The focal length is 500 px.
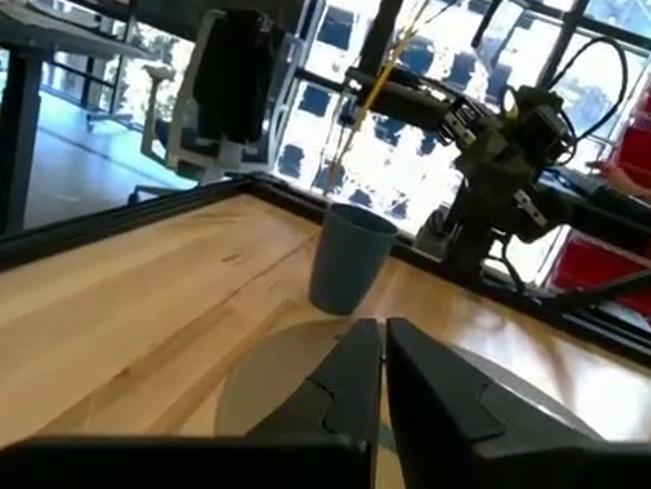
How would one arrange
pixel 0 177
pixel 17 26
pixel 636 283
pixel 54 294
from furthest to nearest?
pixel 0 177 > pixel 17 26 > pixel 636 283 > pixel 54 294

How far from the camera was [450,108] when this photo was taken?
0.590 m

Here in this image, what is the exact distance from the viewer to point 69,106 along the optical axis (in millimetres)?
3603

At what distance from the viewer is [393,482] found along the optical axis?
1.003 ft

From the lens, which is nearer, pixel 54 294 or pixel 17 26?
pixel 54 294

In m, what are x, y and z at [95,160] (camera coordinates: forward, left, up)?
(2.842, 1.301, 0.473)

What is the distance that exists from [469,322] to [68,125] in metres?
3.342

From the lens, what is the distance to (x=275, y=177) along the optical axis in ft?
2.657

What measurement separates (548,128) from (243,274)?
0.367m

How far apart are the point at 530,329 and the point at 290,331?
1.117ft

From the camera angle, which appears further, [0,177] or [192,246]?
[0,177]

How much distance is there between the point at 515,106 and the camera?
575mm

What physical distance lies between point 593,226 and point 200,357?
487mm

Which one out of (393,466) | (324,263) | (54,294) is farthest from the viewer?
(324,263)

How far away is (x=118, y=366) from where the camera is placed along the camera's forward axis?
331 millimetres

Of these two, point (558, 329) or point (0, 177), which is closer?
point (558, 329)

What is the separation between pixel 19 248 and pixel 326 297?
270 millimetres

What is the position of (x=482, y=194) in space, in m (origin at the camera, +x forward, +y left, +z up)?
(0.563, -0.179, 0.056)

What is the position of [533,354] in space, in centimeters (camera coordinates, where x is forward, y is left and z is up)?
(55.7, -23.7, -12.5)

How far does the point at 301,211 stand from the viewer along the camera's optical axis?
2.402 ft

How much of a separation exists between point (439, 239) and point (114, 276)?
1.432 ft

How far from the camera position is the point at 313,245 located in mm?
639

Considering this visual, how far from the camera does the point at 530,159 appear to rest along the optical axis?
56.1cm
